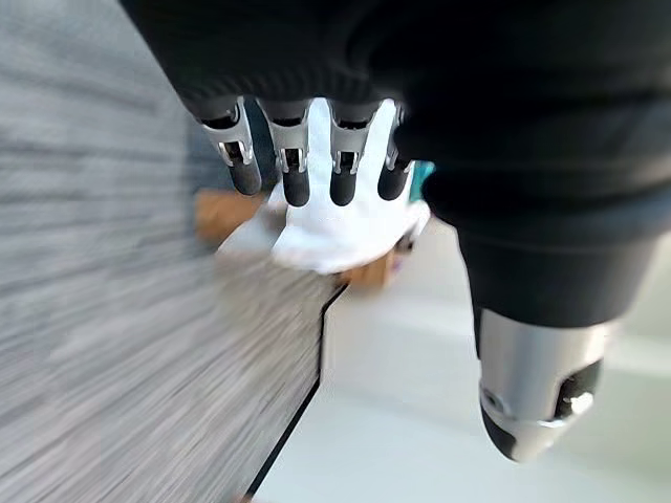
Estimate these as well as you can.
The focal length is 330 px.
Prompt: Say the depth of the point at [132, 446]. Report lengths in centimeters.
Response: 87.7 centimeters

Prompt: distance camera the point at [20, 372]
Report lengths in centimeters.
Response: 60.6 centimeters

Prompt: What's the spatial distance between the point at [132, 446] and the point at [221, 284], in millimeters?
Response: 507 millimeters

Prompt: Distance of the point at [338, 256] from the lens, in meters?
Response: 0.804 meters

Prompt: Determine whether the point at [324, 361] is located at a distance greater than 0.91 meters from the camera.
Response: yes

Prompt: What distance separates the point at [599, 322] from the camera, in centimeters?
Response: 7.8 centimeters

